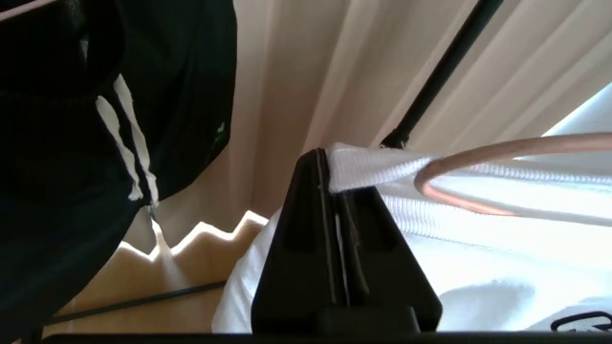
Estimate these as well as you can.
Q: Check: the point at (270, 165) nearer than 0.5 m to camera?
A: no
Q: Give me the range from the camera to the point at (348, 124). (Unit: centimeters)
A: It's 77.7 cm away.
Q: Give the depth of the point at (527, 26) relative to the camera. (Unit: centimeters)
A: 61.4 cm.
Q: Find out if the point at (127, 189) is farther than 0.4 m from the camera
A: no
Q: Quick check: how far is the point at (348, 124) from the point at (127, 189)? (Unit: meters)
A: 0.563 m
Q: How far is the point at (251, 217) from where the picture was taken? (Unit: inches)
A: Looks like 43.2 in.
